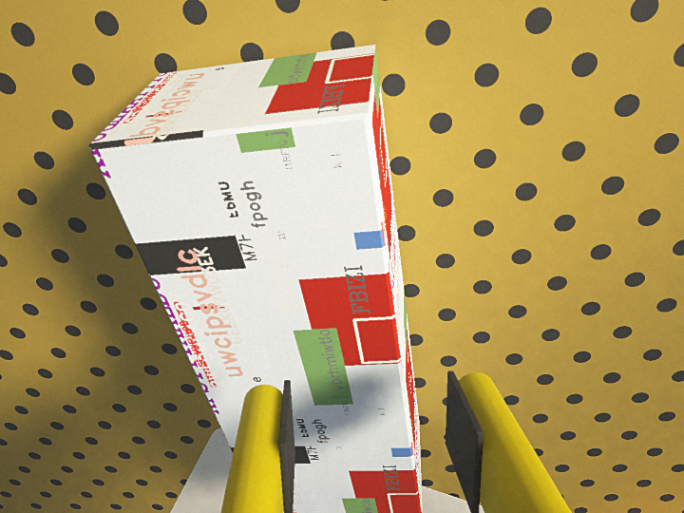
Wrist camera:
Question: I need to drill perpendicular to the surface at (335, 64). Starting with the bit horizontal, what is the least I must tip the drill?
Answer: 0°

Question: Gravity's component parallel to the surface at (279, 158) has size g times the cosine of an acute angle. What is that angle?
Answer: 90°

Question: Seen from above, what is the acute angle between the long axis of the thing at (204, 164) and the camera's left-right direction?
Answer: 81°

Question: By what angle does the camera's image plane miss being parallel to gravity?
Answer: 52°

